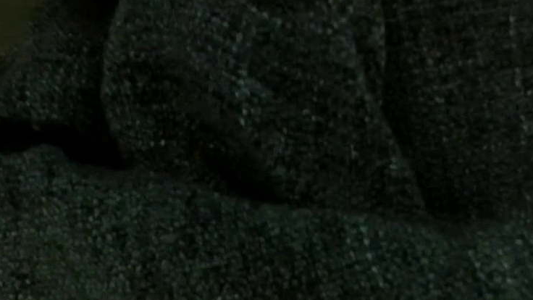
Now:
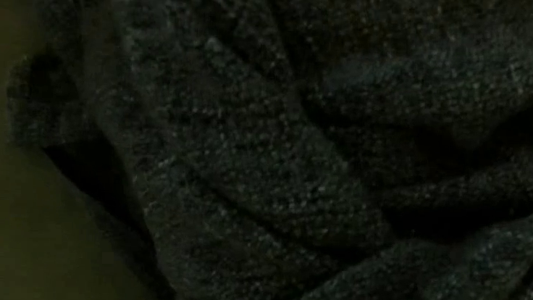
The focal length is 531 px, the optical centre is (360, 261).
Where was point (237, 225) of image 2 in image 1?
out of view
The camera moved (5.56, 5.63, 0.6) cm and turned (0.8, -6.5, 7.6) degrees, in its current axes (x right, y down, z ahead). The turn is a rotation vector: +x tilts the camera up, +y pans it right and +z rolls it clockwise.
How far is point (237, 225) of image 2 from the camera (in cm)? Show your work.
Match in image 1: out of view, so can't triangulate
Depth ≈ 21.1 cm
